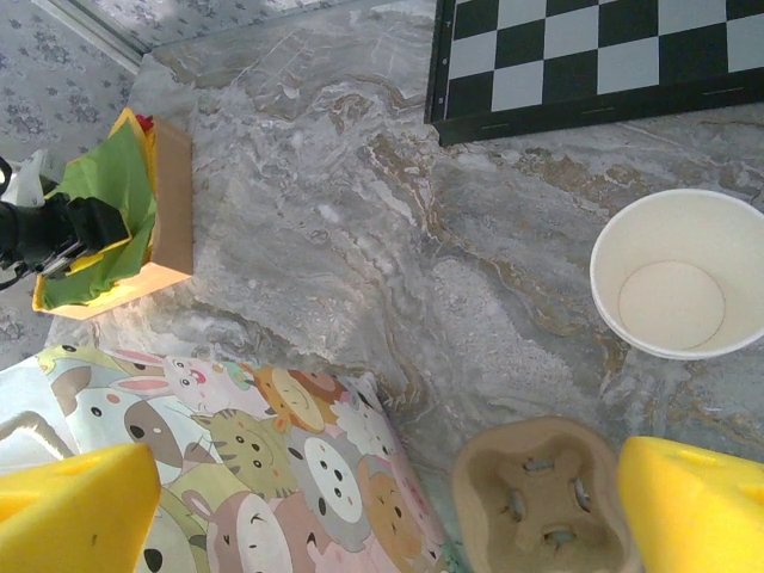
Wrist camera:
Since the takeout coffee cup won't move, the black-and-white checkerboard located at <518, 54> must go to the right in the image to meet it.
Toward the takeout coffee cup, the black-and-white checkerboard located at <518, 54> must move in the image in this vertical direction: down.
